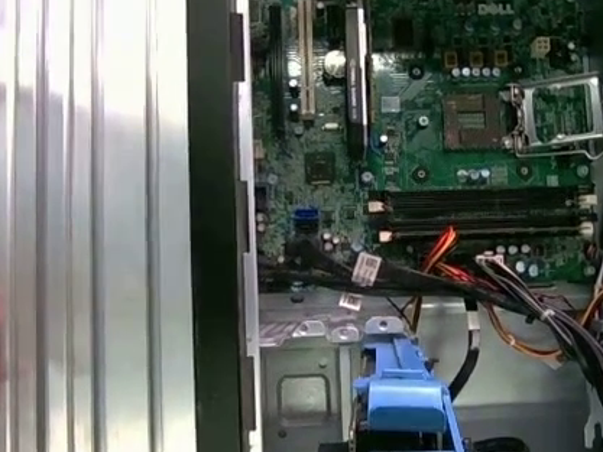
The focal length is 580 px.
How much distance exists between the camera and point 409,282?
32.9 centimetres

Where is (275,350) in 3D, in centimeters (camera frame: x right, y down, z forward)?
(-1.8, 9.0, 41.5)

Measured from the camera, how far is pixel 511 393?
40.6 centimetres

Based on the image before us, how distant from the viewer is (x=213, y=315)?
0.247 meters

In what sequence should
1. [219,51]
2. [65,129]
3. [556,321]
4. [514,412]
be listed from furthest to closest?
[65,129]
[514,412]
[556,321]
[219,51]

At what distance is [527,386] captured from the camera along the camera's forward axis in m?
0.406

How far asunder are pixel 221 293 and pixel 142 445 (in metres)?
0.226

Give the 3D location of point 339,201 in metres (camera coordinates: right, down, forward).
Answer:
(0.027, -0.017, 0.408)

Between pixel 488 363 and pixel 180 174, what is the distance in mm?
266

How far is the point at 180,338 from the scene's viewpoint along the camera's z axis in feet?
1.382

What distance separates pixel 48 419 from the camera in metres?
0.424

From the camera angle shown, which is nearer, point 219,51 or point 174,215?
point 219,51

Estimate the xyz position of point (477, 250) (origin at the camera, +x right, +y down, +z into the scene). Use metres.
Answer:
(0.123, 0.017, 0.389)

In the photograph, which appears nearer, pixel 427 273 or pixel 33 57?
pixel 427 273

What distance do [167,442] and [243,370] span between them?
20.4 centimetres

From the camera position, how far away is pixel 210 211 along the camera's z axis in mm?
251

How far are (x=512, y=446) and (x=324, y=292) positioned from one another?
17.8 cm

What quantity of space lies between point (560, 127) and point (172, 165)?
0.932ft

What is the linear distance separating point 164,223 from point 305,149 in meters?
0.117

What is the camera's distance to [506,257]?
0.393 meters

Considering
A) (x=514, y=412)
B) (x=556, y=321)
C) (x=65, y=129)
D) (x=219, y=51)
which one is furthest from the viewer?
(x=65, y=129)

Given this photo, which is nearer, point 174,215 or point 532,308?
point 532,308

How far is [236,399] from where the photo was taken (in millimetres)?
244
